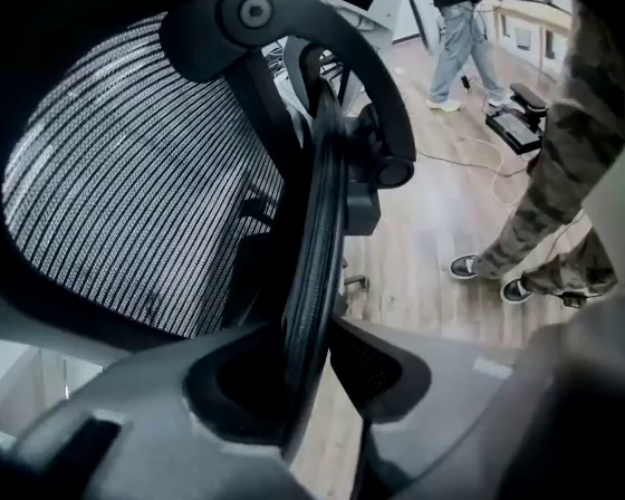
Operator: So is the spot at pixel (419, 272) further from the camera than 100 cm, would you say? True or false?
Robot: false
